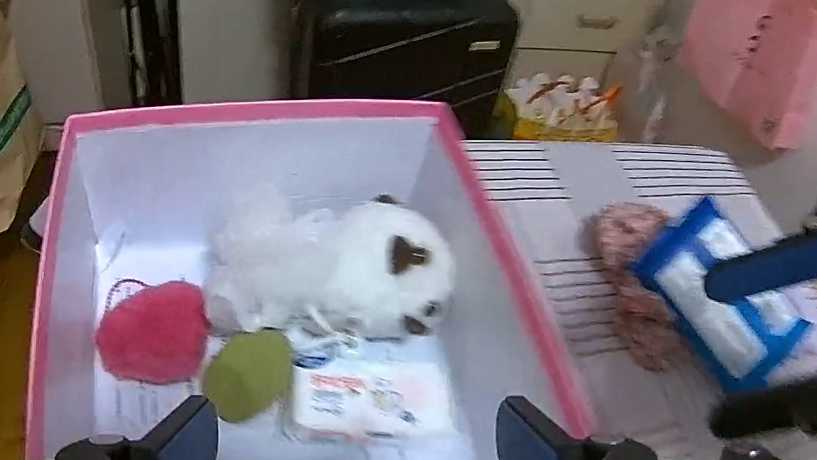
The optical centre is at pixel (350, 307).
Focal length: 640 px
<question>where is the white plush toy relative to the camera? answer as x, y, z in centimeters, using x right, y down, z forward.</question>
<answer>(1.0, 0.5, 31.5)</answer>
